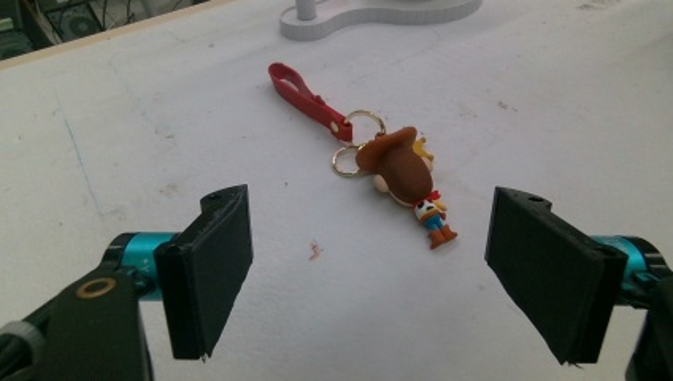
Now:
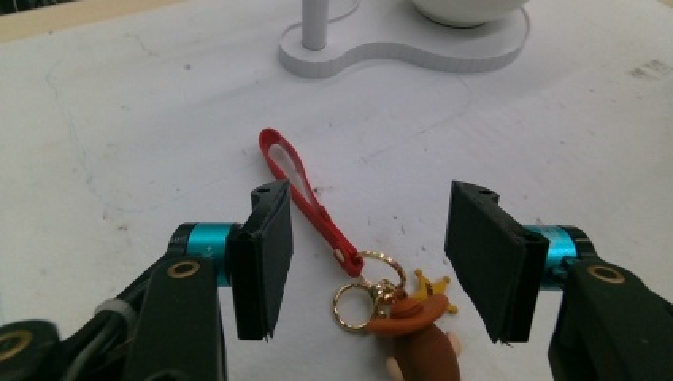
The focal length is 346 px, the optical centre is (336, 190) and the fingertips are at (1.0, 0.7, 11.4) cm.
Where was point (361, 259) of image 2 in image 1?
[350, 123]
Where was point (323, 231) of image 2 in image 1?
[319, 117]
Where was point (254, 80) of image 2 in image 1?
[262, 46]
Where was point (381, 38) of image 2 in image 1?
[361, 6]
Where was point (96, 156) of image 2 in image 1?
[147, 100]
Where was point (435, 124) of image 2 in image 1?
[410, 56]
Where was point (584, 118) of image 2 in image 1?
[538, 39]
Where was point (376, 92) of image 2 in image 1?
[360, 43]
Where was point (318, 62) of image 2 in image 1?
[311, 25]
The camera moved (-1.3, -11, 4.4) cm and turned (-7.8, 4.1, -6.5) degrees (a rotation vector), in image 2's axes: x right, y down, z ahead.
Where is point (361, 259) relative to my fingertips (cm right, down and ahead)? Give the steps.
Match in image 1: (350, 123)
Lens distortion: small
With the camera's turn undone = (350, 123) rotated by (7.8, -4.1, 6.5) degrees = (336, 73)
Disparity in y = 73 - 259 = -186 px
Pixels from centre = 73 - 190 = -117 px
Depth = (focal length × move down - pixels from centre × move ahead) / disparity = (346 × (-11) - (-117) × 4.4) / (-186) = (-3806 - (-514.8)) / (-186) = -3291.2 / (-186) = 17.7 cm
Right of the camera = (x - centre x) × depth / focal length = (361 - 336) × 17.7 / 346 = 1.3 cm
Down from the camera = (y - centre y) × depth / focal length = (259 - 190) × 17.7 / 346 = 3.5 cm
Offset = (right, down, depth) - fingertips = (1.3, 3.5, 17.7) - (1.0, 0.7, 11.4) = (0.3, 2.8, 6.3) cm
Between the fingers? no
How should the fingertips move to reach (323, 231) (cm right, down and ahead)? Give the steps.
Match in image 1: (319, 117)
Lens distortion: small
With the camera's turn undone = (319, 117) rotated by (7.8, -4.1, 6.5) degrees = (304, 63)
Disparity in y = 63 - 231 = -168 px
Pixels from centre = 63 - 190 = -127 px
Depth = (focal length × move down - pixels from centre × move ahead) / disparity = (346 × (-11) - (-127) × 4.4) / (-168) = (-3806 - (-558.8)) / (-168) = -3247.2 / (-168) = 19.3 cm
Right of the camera = (x - centre x) × depth / focal length = (323 - 336) × 19.3 / 346 = -0.7 cm
Down from the camera = (y - centre y) × depth / focal length = (231 - 190) × 19.3 / 346 = 2.3 cm
Offset = (right, down, depth) - fingertips = (-0.7, 2.3, 19.3) - (1.0, 0.7, 11.4) = (-1.7, 1.6, 7.9) cm
Between the fingers? no
